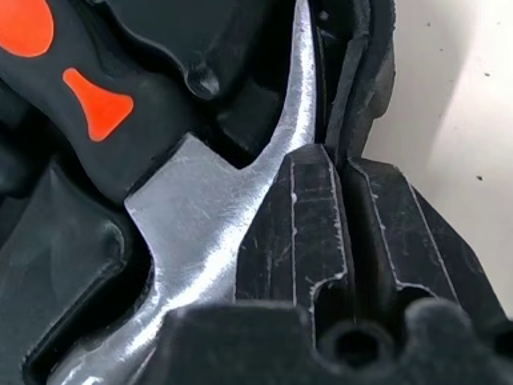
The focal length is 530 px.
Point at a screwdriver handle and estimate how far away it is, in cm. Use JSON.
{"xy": [123, 115], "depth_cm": 12.2}
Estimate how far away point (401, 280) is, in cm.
6.6
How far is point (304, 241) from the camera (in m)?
0.070
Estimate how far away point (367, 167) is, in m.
0.098
